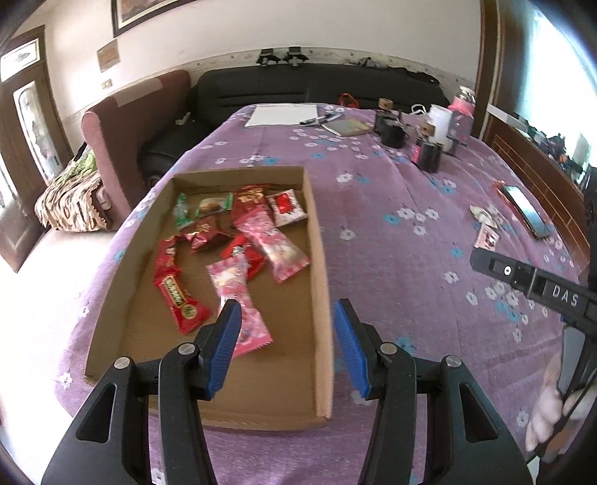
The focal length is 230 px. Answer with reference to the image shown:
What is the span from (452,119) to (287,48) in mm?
1347

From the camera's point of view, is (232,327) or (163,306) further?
(163,306)

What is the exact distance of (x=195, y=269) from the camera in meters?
0.23

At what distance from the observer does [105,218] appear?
1.18 m

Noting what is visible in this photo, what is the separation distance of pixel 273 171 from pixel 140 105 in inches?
49.39

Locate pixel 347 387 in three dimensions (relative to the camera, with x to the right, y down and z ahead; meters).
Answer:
(0.046, 0.112, 0.152)

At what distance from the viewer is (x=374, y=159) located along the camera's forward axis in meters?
0.38

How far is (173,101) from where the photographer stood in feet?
3.93

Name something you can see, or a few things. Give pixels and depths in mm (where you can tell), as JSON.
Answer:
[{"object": "pink packet", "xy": [238, 298]}, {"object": "shallow cardboard tray", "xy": [321, 268], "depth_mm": 193}]

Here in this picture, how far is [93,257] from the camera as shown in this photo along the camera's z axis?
3.804 feet

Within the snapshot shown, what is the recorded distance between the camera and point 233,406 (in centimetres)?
14.2

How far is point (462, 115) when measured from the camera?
349mm

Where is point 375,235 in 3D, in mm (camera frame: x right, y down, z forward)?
(104, -12, 260)

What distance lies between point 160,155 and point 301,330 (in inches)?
49.42

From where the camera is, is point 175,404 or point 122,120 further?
point 122,120

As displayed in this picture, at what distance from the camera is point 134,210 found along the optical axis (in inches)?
11.89

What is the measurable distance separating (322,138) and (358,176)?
167 mm

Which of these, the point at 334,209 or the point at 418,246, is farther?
the point at 334,209
